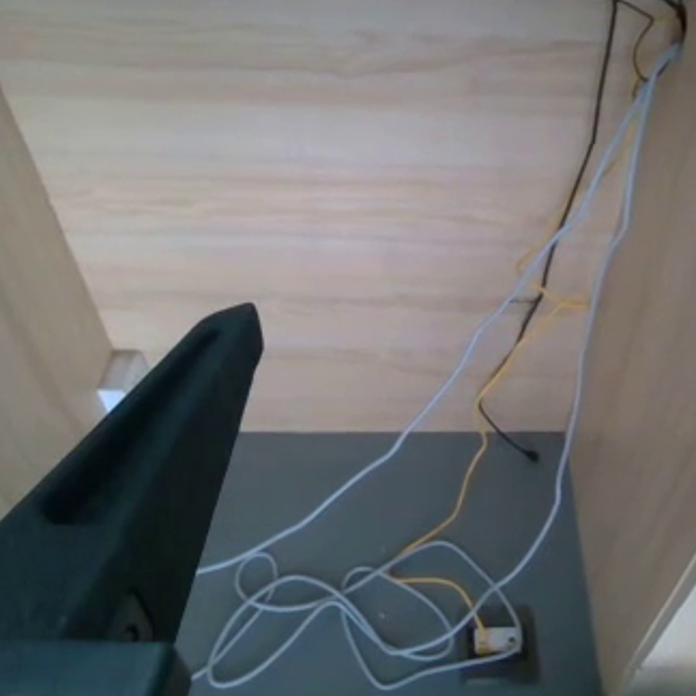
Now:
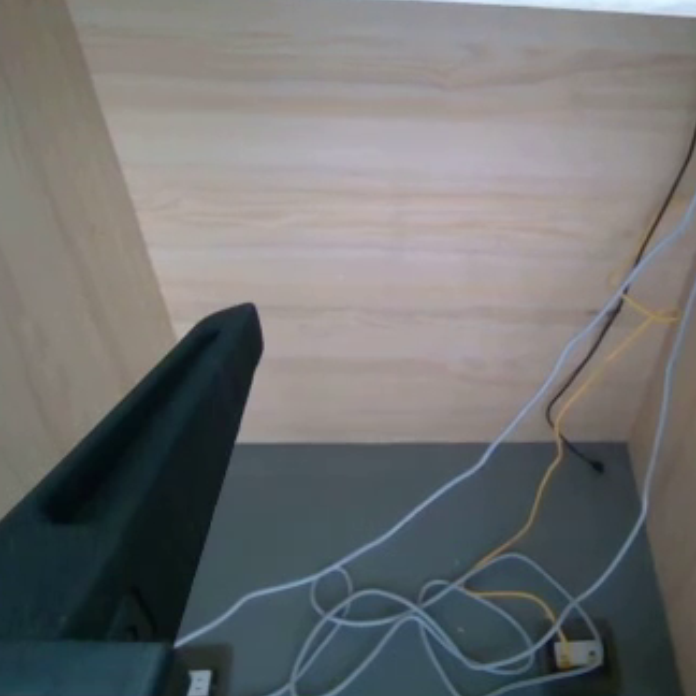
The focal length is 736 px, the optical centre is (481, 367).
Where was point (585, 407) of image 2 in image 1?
[513, 396]
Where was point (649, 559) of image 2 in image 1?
[578, 547]
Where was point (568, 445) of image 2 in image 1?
[500, 434]
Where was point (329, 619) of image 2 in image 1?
[251, 604]
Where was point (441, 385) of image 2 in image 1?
[371, 373]
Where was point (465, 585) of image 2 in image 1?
[389, 571]
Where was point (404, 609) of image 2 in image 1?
[327, 594]
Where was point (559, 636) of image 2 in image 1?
[476, 622]
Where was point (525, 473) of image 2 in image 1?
[452, 462]
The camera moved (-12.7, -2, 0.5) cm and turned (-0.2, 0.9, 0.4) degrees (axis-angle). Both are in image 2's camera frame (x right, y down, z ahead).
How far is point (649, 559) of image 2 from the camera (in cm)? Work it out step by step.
Same point in image 1: (578, 547)
Lens distortion: small
Without the rotation = (578, 547) rotated by (0.2, -0.9, -0.4) degrees = (567, 543)
Shift in x = 567 - 649 = -82 px
Pixels from centre = 567 - 481 = 86 px
Depth = (focal length × move right - pixels from centre × move ahead) / shift = (736 × (-12.7) - 86 × 0.5) / (-82) = (-9347.2 - 43) / (-82) = -9390.2 / (-82) = 114.5 cm
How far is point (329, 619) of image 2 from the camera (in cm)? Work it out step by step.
Same point in image 1: (251, 604)
Lens distortion: small
Without the rotation = (251, 604) rotated by (0.2, -0.9, -0.4) degrees = (240, 604)
Shift in x = 240 - 329 = -89 px
Pixels from centre = 240 - 481 = -241 px
Depth = (focal length × move right - pixels from centre × move ahead) / shift = (736 × (-12.7) - (-241) × 0.5) / (-89) = (-9347.2 - (-120.5)) / (-89) = -9226.7 / (-89) = 103.7 cm
